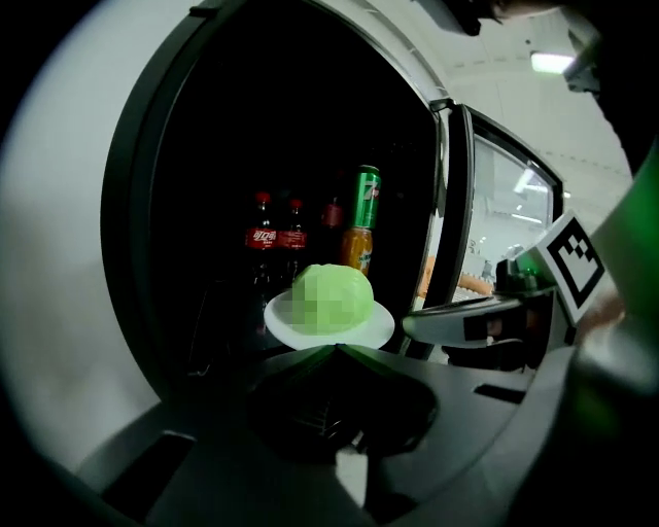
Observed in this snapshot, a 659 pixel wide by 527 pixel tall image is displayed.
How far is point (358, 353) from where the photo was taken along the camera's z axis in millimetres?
85

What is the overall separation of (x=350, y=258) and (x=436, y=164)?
0.766 feet

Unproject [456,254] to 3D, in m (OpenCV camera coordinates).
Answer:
(0.205, -0.015, 0.216)

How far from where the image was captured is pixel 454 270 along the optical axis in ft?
0.726

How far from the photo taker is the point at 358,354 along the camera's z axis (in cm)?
8.4

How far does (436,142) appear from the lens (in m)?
0.204

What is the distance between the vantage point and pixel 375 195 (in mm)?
258

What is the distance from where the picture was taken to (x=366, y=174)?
24.7cm

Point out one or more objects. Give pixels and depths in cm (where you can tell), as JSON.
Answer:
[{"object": "plate", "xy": [315, 339]}, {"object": "fridge", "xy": [222, 144]}, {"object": "open glass door", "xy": [499, 196]}, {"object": "green can", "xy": [366, 196], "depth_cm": 25.5}, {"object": "white casing", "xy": [62, 257]}, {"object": "orange can", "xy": [356, 249], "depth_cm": 27.5}]

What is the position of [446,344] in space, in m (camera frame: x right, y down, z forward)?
(0.106, 0.074, 0.115)

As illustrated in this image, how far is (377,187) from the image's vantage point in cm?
25.6

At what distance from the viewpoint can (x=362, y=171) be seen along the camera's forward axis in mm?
247
